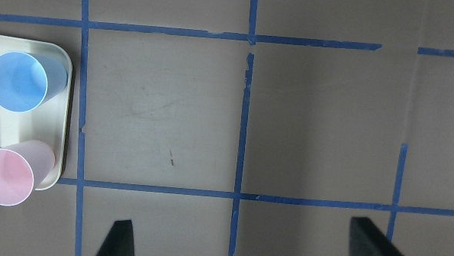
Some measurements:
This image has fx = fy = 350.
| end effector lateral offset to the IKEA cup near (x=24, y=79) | 28 centimetres to the left |
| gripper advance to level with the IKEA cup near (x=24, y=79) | 34 centimetres |
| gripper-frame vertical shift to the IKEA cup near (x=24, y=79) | 5 centimetres up |
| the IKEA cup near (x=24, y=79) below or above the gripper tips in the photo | above |
